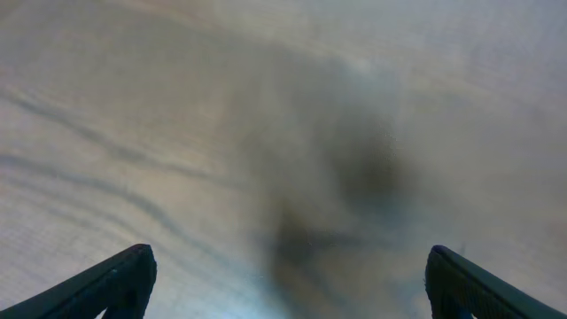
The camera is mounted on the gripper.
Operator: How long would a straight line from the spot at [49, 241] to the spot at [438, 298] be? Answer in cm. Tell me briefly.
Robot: 31.9 cm or so.
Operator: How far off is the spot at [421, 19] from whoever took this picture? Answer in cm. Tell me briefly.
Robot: Approximately 36.1 cm.
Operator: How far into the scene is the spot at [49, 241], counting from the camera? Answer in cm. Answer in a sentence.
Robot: It's 26.2 cm away.
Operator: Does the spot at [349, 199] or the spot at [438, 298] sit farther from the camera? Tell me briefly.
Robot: Probably the spot at [349, 199].
